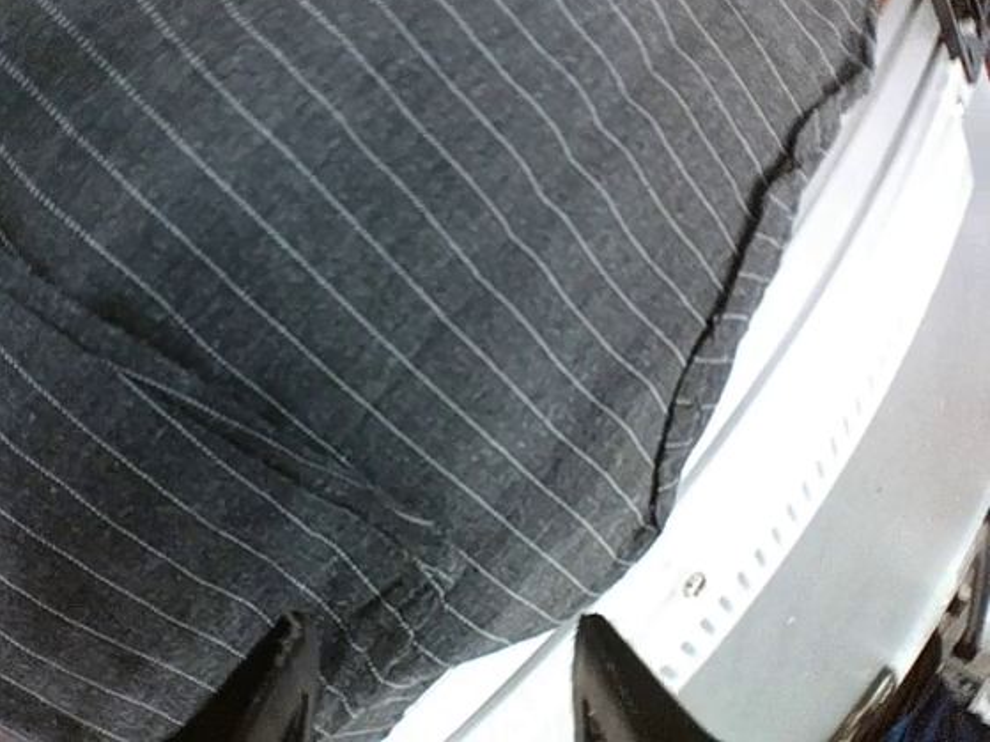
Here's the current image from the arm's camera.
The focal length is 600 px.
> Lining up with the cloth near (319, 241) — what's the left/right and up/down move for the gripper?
Just 2.3 cm left and 5.8 cm up.
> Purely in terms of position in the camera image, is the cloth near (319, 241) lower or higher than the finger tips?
The cloth near (319, 241) is higher in the camera image.
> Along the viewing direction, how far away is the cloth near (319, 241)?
Looks like 10.7 cm.
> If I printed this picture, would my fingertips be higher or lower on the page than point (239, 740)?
In the picture, the fingertips appear higher than point (239, 740).
